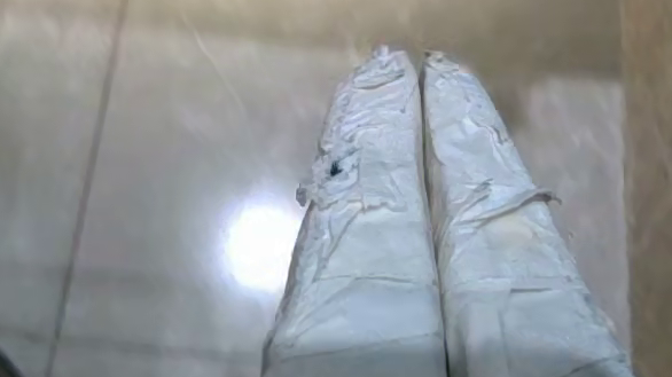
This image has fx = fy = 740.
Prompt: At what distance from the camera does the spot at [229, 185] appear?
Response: 77.4 centimetres.

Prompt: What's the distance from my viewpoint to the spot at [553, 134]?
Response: 82.7 centimetres.

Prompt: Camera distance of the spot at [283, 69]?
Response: 80.8 centimetres.

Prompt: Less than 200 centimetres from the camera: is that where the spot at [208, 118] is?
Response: Yes.

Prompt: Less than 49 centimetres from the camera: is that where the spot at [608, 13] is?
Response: No.

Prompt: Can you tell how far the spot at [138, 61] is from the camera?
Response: 79.3 centimetres.

